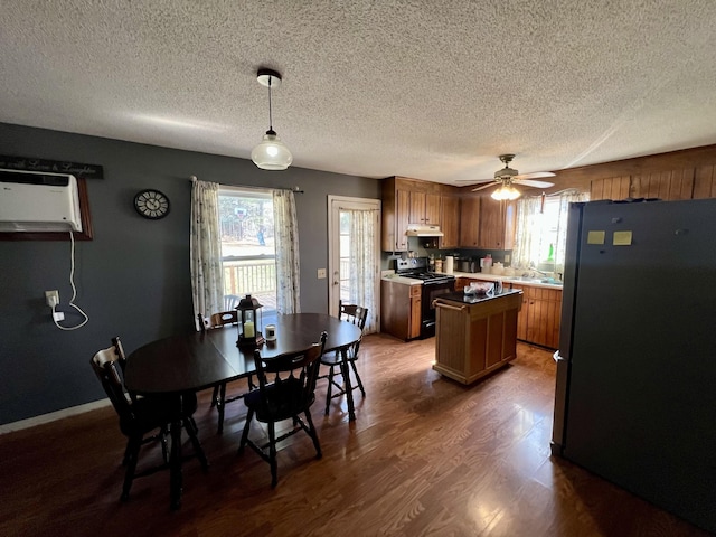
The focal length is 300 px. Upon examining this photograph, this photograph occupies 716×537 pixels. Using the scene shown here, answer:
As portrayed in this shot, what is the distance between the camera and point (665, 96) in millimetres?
1913

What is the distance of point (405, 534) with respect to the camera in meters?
1.61

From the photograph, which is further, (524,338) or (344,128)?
(524,338)

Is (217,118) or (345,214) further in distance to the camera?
(345,214)

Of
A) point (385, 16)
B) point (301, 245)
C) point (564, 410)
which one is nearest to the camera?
point (385, 16)

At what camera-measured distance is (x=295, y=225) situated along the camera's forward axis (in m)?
3.76

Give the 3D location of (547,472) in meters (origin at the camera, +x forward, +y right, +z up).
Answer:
(2.03, 1.28, -1.38)

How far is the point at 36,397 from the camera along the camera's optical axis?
256 centimetres

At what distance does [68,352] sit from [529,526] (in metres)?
3.72

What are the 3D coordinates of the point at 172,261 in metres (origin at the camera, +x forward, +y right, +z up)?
(3.11, -1.92, 0.08)

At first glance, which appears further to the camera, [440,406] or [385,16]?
[440,406]

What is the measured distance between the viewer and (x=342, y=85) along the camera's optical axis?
1.79 meters

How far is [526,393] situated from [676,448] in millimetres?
1330

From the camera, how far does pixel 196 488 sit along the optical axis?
191 centimetres

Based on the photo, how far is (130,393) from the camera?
1.66 metres

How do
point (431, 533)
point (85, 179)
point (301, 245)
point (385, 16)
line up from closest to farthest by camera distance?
point (385, 16) → point (431, 533) → point (85, 179) → point (301, 245)

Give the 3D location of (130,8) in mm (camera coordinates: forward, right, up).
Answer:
(1184, -896, 1024)

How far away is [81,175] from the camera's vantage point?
2.62 meters

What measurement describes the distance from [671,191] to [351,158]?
11.6 feet

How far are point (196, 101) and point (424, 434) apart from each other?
9.69 ft

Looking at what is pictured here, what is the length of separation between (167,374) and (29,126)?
2.40 meters

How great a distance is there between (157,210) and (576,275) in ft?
12.0

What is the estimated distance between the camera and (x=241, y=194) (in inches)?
139
